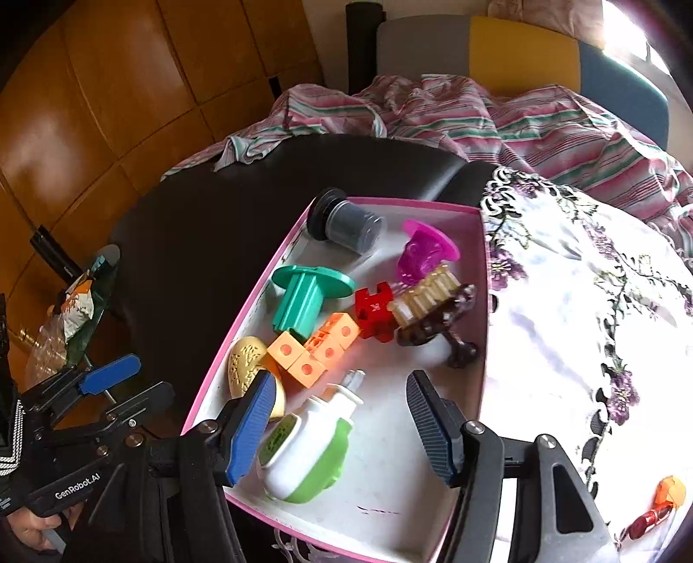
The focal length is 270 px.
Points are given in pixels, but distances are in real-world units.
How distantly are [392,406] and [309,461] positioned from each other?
0.07 metres

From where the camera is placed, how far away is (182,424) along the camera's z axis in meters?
0.19

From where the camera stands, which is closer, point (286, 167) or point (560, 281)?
point (560, 281)

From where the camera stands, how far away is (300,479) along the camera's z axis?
0.11m

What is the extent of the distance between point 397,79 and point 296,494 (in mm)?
1063

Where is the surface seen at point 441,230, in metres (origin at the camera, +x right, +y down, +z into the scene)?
(0.104, -0.074, 0.254)

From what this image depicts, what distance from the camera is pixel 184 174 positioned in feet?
2.05

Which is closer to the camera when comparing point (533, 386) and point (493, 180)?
point (533, 386)

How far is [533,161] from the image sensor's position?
405 millimetres

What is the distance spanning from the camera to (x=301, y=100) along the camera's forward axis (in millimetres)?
580

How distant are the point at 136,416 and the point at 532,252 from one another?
0.36 metres

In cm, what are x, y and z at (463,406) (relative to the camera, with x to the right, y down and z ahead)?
(8.3, 7.1, 15.7)

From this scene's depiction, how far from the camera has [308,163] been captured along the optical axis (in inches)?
17.12

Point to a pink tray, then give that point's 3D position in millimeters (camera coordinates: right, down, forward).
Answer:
(243, 321), at (-82, 16, 213)

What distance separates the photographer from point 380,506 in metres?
0.13

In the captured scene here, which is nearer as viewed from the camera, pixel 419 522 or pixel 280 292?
pixel 419 522

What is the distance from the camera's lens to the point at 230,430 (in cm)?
7.3

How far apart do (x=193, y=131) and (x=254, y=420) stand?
44.18 inches
